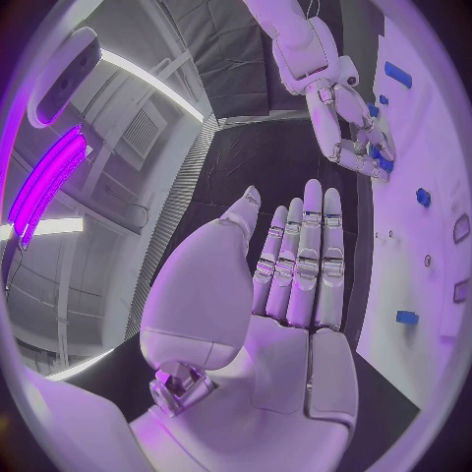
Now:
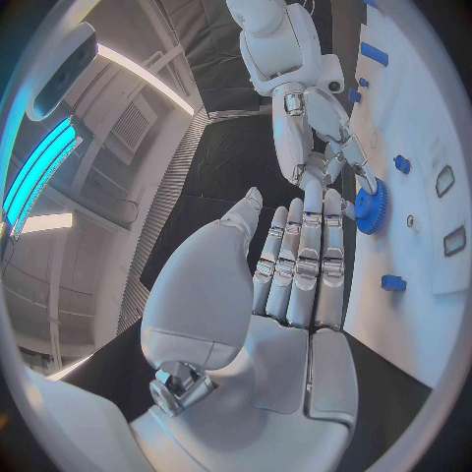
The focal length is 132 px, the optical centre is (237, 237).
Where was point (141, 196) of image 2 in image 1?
[151, 201]
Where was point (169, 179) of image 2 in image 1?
[179, 185]
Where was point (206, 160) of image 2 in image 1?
[216, 167]
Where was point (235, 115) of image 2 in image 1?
[245, 121]
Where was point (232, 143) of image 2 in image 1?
[242, 149]
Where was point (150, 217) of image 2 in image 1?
[161, 223]
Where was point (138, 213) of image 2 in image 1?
[148, 218]
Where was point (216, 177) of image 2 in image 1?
[227, 184]
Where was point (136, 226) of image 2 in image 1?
[146, 231]
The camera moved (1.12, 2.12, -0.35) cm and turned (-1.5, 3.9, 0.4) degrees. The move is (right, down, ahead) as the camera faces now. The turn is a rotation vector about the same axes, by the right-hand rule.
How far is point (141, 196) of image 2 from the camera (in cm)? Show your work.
Same point in image 1: (151, 201)
Lens distortion: too large to triangulate
Depth ≈ 149.6 cm
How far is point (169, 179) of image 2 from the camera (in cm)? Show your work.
Same point in image 1: (179, 185)
Lens distortion: too large to triangulate
Depth ≈ 136.6 cm
